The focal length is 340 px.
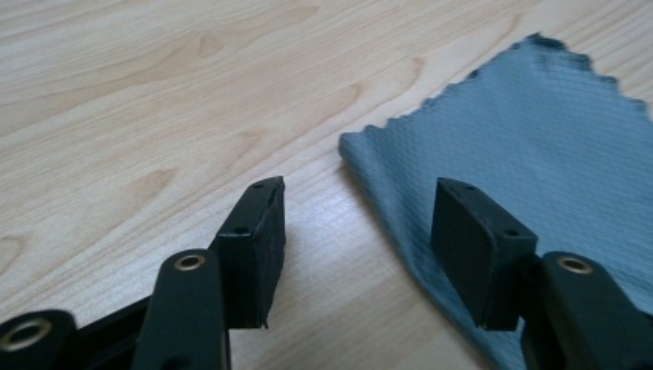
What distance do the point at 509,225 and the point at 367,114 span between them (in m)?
0.081

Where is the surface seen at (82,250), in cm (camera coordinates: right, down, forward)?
(-8.1, 2.1, 10.9)

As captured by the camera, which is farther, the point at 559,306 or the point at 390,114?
the point at 390,114

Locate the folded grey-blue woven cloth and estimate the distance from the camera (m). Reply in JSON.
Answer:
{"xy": [539, 145], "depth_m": 0.131}

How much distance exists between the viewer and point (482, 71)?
0.492 feet

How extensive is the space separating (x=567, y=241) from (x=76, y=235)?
0.544ft

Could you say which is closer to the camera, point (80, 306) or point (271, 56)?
point (80, 306)

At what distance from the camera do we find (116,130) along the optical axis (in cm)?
13.3

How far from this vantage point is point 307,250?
110 mm

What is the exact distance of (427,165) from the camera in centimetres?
12.3

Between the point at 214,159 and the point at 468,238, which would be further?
the point at 214,159

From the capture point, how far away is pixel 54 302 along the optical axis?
101 millimetres

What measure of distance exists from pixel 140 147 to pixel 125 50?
0.060 meters

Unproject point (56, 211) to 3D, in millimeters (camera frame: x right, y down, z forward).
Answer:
(-95, 9, 116)

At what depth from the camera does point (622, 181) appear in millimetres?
123

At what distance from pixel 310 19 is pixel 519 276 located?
151mm

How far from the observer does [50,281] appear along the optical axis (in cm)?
10.4

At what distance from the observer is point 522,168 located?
0.413 feet
